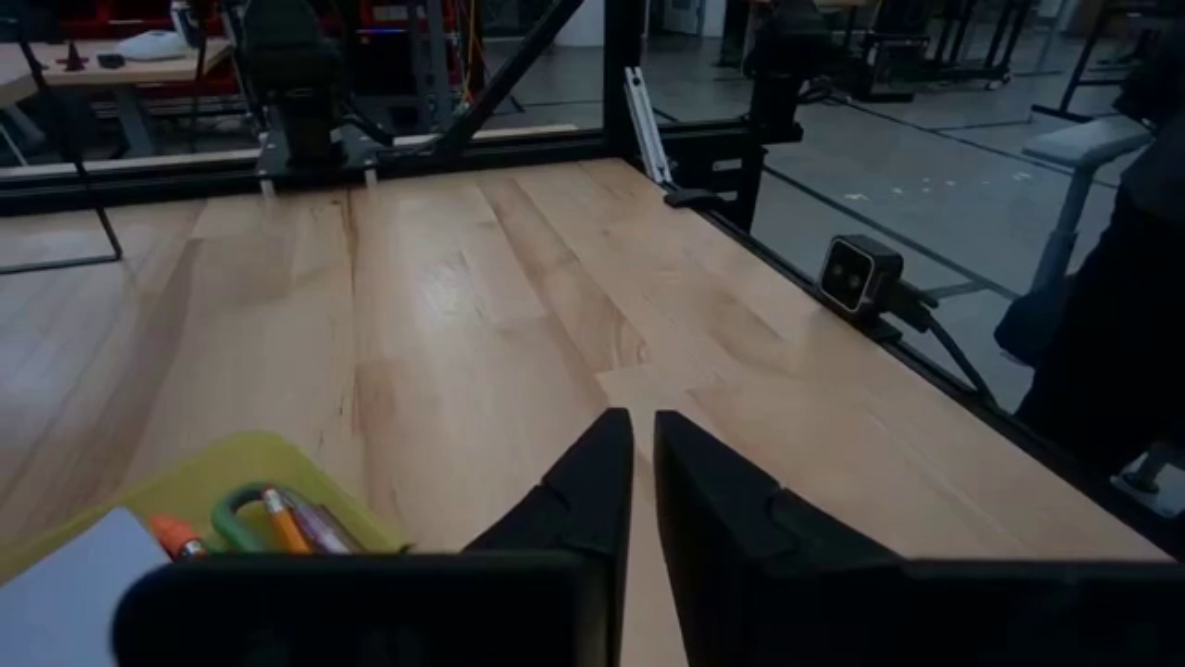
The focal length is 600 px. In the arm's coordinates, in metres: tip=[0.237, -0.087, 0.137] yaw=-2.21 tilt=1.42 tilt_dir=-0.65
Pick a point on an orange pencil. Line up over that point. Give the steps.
Orange pencil: pixel (278, 510)
Spot straight below the gripper: below the image
Gap right in the image ≈ -0.141 m
Gap up in the image ≈ 0.097 m
Image right, in the arm's axes = (cos(yaw), sin(yaw)) = (cos(-2.21), sin(-2.21)) = (-0.597, -0.803)
Image up, in the arm's axes = (-sin(yaw), cos(yaw)) = (0.803, -0.597)
Move = gap right × image right + gap up × image up = -0.141 × (-0.597, -0.803) + 0.097 × (0.803, -0.597) = (0.162, 0.055) m
Goal = tip + move = (0.237, -0.087) + (0.162, 0.055) = (0.399, -0.032) m
Length of the move = √(0.162² + 0.055²) = 0.171 m
Lined up before moving (within 0.02 m)? 0.171 ≥ 0.02, so no
